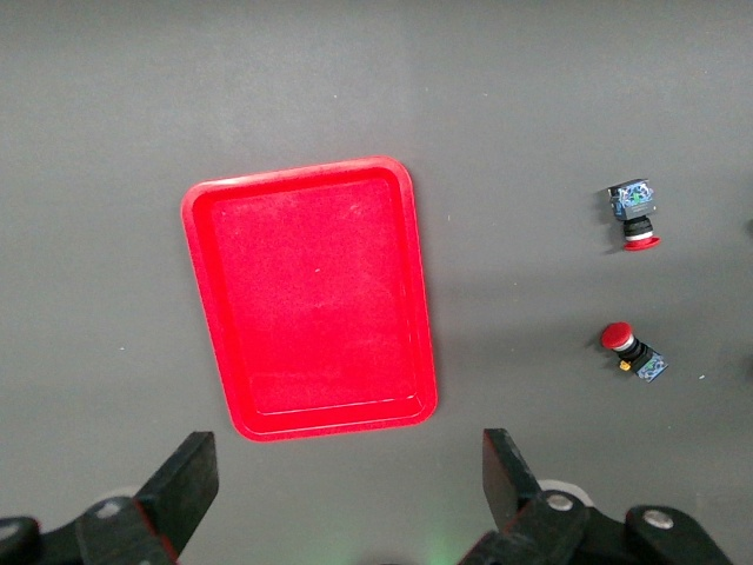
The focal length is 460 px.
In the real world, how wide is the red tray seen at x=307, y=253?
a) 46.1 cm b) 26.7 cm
b) 26.7 cm

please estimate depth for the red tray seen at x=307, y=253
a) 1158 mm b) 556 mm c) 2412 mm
b) 556 mm

